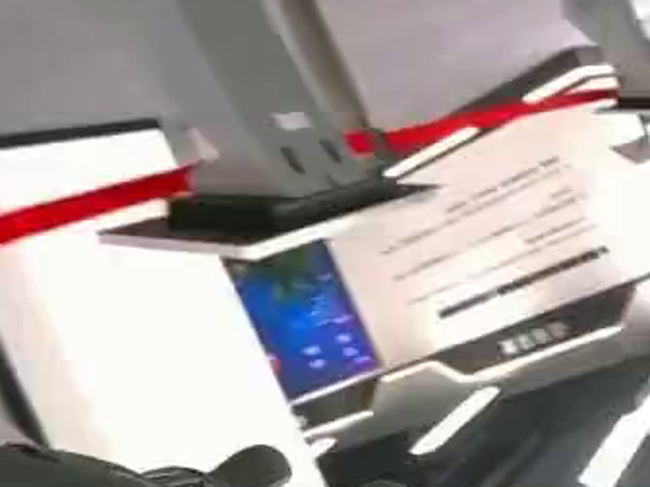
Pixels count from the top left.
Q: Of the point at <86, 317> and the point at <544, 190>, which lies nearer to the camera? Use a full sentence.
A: Of the point at <86, 317> and the point at <544, 190>, the camera is closer to the point at <86, 317>.
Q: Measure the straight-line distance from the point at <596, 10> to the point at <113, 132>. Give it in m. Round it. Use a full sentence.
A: In the real scene, the point at <596, 10> and the point at <113, 132> are separated by 2.1m, point to point.
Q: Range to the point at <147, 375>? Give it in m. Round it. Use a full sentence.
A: Looking through the camera, the point at <147, 375> is about 3.4m away.
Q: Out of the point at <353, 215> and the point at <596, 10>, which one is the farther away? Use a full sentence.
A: In terms of distance to the camera, between the point at <353, 215> and the point at <596, 10> the larger belongs to the point at <596, 10>.
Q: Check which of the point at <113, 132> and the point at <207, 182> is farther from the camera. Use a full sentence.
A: From the camera's viewpoint, the farther of the point at <113, 132> and the point at <207, 182> is the point at <113, 132>.
